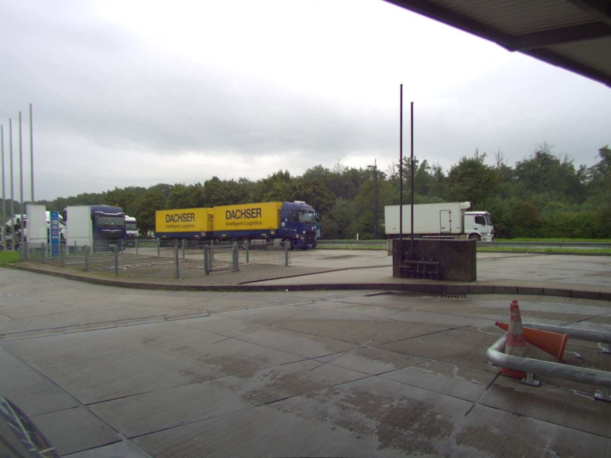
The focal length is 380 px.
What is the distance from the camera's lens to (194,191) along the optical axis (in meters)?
65.0

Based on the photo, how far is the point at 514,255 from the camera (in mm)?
21690

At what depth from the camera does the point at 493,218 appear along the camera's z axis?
39453 mm

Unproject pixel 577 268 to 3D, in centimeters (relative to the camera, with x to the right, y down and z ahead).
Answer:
(1037, 145, 1421)

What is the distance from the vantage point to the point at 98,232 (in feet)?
96.5

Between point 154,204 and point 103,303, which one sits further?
point 154,204

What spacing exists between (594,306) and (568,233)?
37571 millimetres

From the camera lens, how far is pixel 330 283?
32.1 feet

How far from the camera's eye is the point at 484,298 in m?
8.24

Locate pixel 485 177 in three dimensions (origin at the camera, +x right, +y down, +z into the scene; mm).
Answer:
(19866, -5566, 41454)

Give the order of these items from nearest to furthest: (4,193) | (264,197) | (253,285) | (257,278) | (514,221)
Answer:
(253,285) → (257,278) → (4,193) → (514,221) → (264,197)

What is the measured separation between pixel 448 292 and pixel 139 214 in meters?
69.4

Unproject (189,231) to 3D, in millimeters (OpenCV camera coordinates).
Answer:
(-11421, 183, 37971)

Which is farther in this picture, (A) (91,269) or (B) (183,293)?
(A) (91,269)

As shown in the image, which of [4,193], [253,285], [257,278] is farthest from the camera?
[4,193]

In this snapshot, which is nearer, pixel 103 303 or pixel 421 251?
pixel 103 303

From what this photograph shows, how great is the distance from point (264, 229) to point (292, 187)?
72.1ft

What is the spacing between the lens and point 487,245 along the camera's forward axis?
27543mm

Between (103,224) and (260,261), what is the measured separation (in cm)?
1985

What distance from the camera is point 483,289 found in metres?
8.76

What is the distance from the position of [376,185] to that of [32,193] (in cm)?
3560

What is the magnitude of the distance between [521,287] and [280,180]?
49.9 meters

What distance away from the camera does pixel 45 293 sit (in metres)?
10.4
